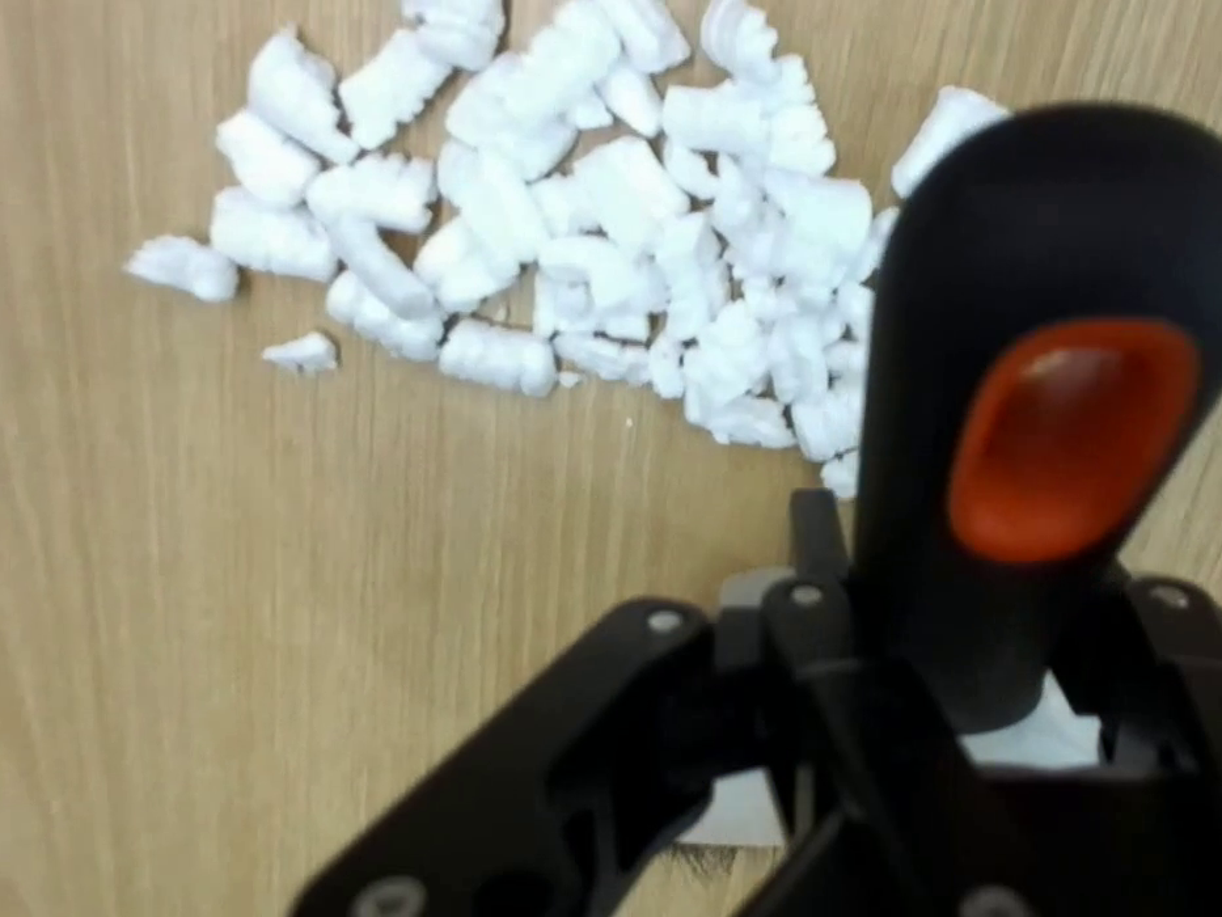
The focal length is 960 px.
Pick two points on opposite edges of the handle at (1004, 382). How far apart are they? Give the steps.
True size ~ 3.4 cm
Edges: (876, 305), (1163, 479)
Size in pixels = sqrt((1163 - 876)**2 + (479 - 305)**2) = 336 px
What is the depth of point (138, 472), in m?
0.271
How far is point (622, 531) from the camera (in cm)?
28.1
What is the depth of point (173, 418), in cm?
26.6
